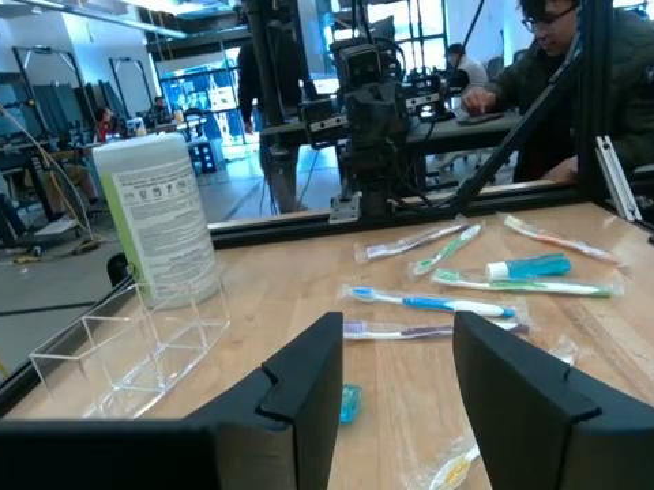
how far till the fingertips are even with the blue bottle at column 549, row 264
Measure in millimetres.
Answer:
Around 368mm.
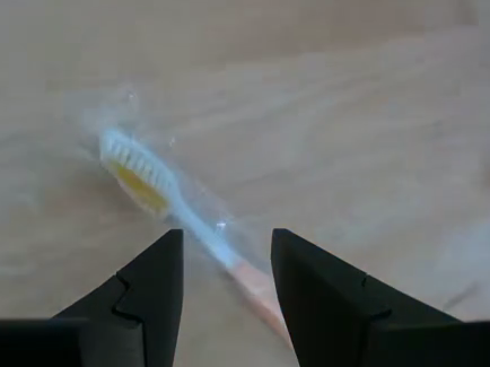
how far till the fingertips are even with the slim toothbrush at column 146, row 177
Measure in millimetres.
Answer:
Around 25mm.
